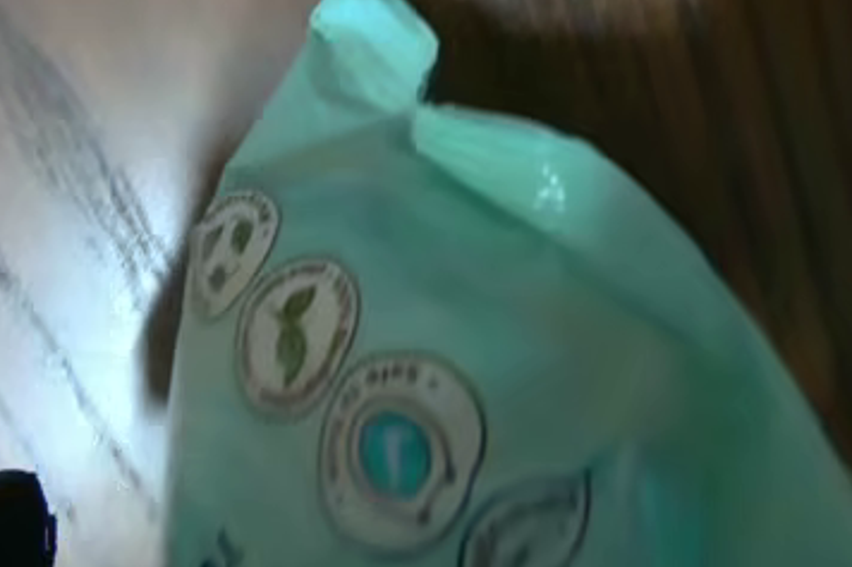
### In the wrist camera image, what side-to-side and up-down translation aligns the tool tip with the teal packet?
0.3 in to the right / 1.4 in up

